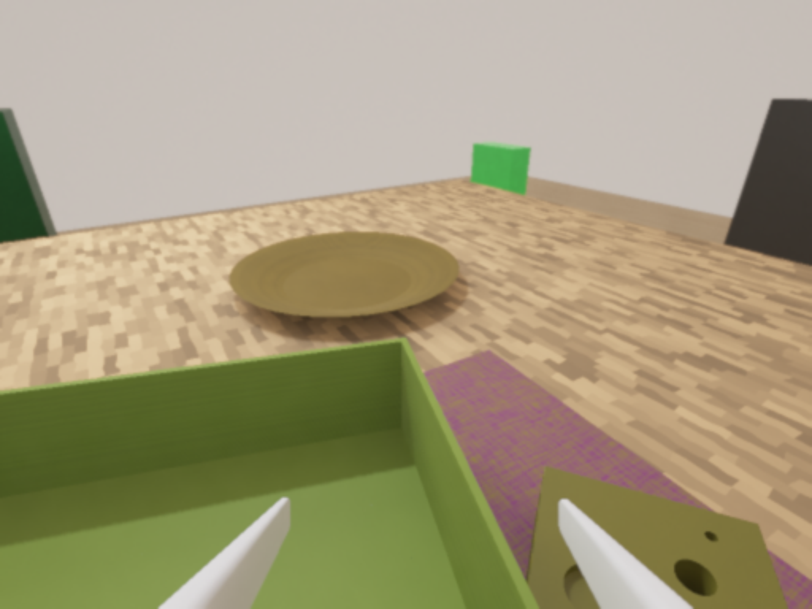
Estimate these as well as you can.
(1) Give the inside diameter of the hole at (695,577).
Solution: 1.4 cm
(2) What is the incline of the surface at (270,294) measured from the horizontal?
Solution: 21°
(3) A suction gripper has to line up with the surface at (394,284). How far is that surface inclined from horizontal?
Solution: 0°
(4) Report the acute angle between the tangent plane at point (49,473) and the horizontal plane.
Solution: 90°
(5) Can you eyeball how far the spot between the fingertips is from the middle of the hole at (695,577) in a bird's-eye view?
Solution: 10.3 cm
